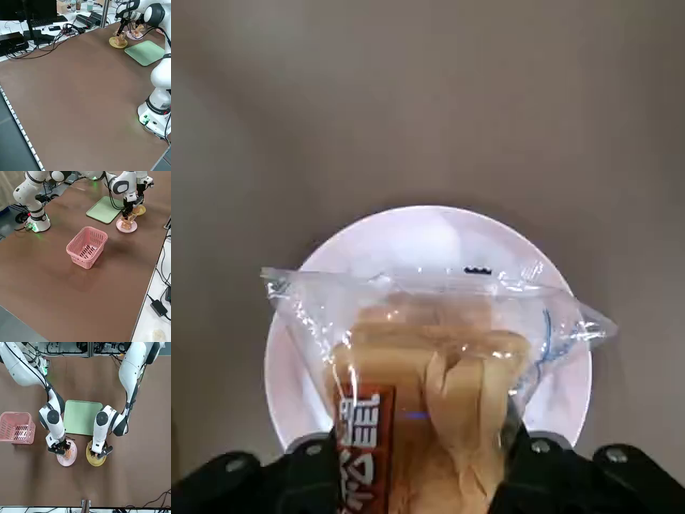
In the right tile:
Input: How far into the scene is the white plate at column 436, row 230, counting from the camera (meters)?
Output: 0.247
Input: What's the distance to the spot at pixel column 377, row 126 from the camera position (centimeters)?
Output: 26.9
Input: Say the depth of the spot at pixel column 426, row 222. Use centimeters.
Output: 24.7
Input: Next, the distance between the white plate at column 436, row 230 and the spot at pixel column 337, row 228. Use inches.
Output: 2.6
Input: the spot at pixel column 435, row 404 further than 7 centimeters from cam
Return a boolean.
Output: true
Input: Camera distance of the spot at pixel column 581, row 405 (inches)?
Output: 9.0
